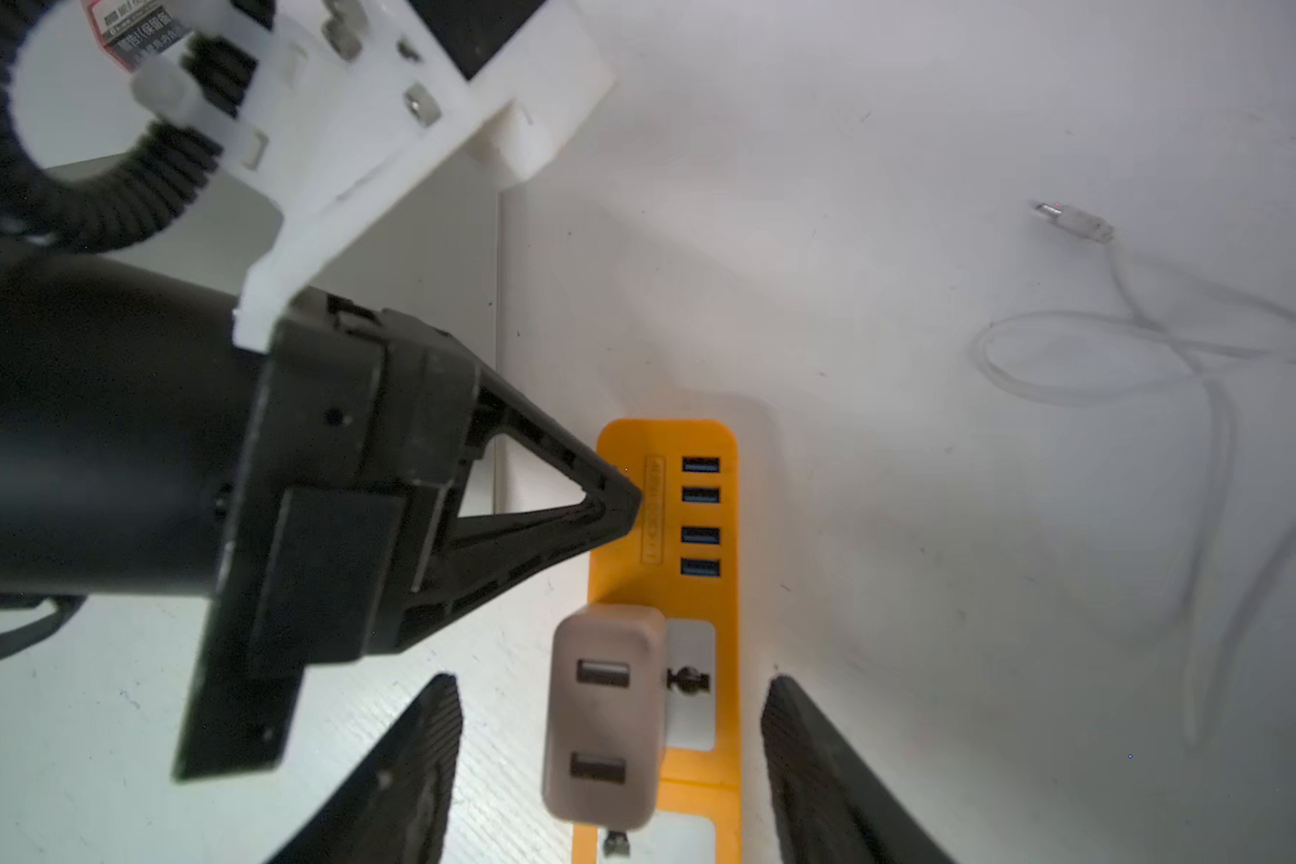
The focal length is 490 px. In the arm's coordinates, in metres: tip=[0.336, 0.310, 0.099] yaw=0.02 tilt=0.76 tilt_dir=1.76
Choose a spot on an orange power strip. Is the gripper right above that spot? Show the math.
Orange power strip: pixel (618, 580)
Where the gripper would land: (622, 670)
Offset right in the picture ≈ -0.004 m
Offset up in the picture ≈ 0.021 m
Picture right, in the arm's axes = (cos(yaw), sin(yaw)) = (cos(0.02), sin(0.02)) = (1.000, 0.020)
Picture up, in the arm's axes = (-sin(yaw), cos(yaw)) = (-0.020, 1.000)
Move = offset right × picture right + offset up × picture up = -0.004 × (1.000, 0.020) + 0.021 × (-0.020, 1.000) = (-0.004, 0.021) m
Target = tip + move = (0.336, 0.310) + (-0.004, 0.021) = (0.332, 0.331) m
Distance to move = √((-0.004)² + 0.021²) = 0.021 m
Lined up (within 0.02 m)? 0.021 ≥ 0.02, so no
